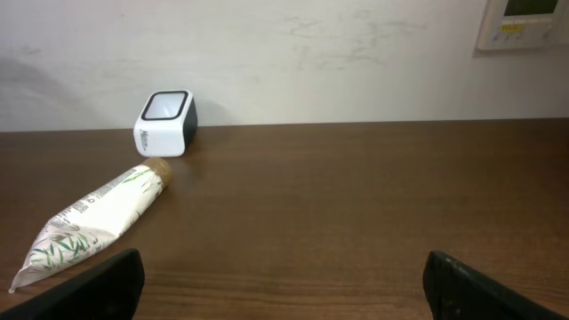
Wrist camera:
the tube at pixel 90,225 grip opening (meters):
0.065
